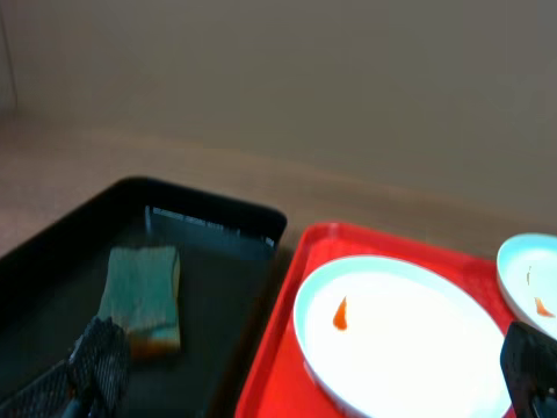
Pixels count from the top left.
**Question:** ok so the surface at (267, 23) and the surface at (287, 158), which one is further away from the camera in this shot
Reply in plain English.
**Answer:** The surface at (287, 158) is farther.

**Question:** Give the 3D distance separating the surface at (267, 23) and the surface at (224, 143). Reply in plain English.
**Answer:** About 19.4 centimetres apart.

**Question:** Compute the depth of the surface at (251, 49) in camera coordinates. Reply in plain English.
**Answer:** Looks like 54.9 centimetres.

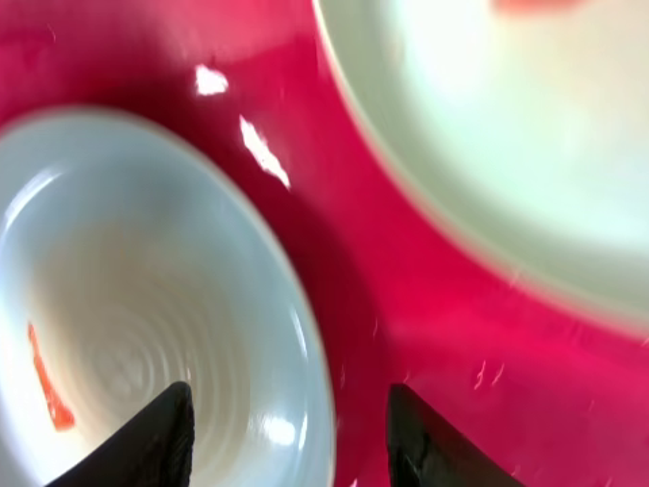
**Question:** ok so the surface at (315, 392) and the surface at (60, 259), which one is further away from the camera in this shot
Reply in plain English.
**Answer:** The surface at (60, 259) is farther.

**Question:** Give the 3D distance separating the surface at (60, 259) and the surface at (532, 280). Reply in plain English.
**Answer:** About 16.5 centimetres apart.

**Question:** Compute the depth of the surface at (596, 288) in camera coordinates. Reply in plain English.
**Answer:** Looks like 11.1 centimetres.

